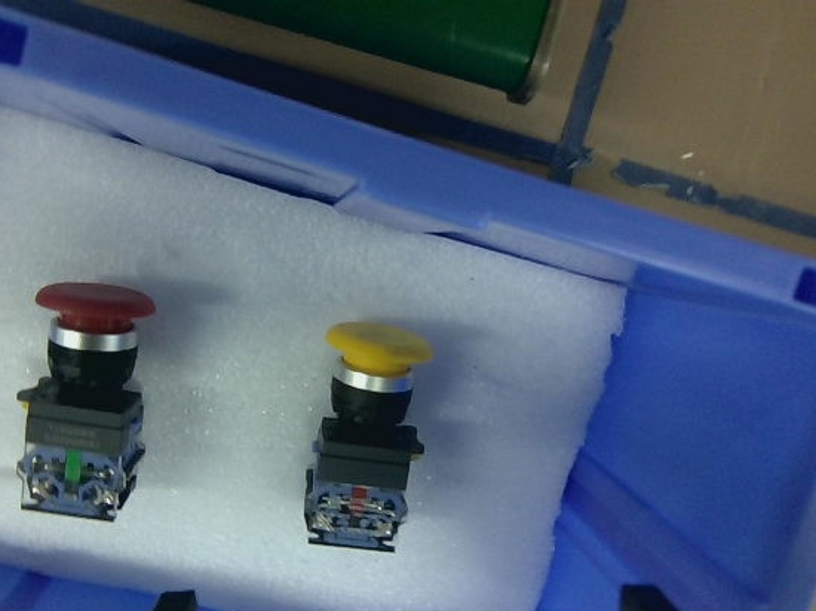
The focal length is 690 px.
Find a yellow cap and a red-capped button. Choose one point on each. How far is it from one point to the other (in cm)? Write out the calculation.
Yellow cap: pixel (377, 349), depth ~ 23.8 cm
Red-capped button: pixel (89, 307), depth ~ 22.7 cm
Offset in the image plane ~ 9.6 cm
Depth offset = 23.8 - 22.7 = 1.1 cm
Distance = sqrt(offset in the image plane**2 + depth offset**2) = sqrt(9.6**2 + 1.1**2) = 9.7 cm
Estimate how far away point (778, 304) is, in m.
0.164
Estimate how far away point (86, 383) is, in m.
0.237
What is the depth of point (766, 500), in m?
0.183
